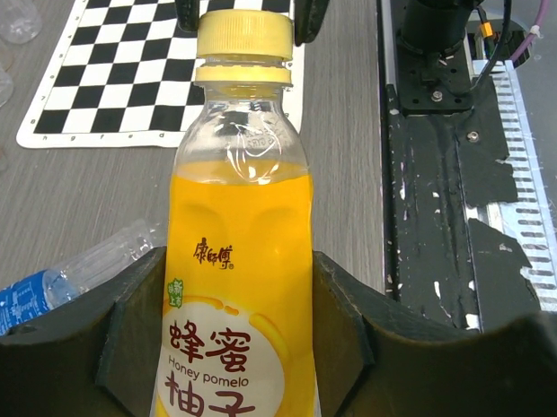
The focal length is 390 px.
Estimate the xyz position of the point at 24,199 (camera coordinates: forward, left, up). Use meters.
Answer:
(0.401, 0.280, 0.010)

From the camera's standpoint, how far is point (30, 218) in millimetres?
390

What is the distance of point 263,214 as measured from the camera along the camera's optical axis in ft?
0.370

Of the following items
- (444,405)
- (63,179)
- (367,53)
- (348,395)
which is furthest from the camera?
(367,53)

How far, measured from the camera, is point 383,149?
1.318 ft

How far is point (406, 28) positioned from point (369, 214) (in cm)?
21.6

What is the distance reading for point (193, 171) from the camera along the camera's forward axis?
0.114m

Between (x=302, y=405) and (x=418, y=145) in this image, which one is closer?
(x=302, y=405)

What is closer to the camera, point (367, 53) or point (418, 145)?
point (418, 145)

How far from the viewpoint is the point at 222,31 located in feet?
0.353

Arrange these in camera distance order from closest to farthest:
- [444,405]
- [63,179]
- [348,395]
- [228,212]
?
[444,405]
[348,395]
[228,212]
[63,179]

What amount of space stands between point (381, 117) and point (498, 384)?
399 millimetres

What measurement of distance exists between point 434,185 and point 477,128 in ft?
0.255

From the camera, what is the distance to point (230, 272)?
4.47 inches

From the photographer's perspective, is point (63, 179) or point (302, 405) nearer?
point (302, 405)

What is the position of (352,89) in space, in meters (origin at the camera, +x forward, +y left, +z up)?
(0.435, -0.080, 0.131)

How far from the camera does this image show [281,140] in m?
0.118

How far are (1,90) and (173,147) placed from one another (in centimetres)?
25.7

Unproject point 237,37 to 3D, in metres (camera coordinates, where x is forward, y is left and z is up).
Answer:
(0.107, 0.012, 0.048)

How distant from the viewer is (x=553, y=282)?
12.96 inches

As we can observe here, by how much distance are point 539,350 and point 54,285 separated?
1.099ft

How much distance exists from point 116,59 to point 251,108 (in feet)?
1.479

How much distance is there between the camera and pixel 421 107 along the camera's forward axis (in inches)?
16.03
